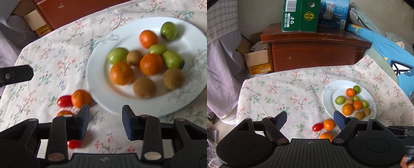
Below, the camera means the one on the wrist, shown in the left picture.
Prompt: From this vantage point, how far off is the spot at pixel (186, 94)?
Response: Approximately 18.5cm

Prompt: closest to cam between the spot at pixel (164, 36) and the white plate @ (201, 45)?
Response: The white plate @ (201, 45)

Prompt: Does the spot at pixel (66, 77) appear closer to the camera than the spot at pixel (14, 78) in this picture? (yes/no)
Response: No

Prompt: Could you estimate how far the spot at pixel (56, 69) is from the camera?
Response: Approximately 34.5cm

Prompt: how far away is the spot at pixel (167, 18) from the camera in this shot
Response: Approximately 27.5cm

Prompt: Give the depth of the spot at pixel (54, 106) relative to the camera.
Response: Approximately 28.2cm

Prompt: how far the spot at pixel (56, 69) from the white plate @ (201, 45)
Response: Approximately 28.6cm

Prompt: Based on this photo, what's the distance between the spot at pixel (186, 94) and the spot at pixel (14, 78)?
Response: Approximately 20.4cm

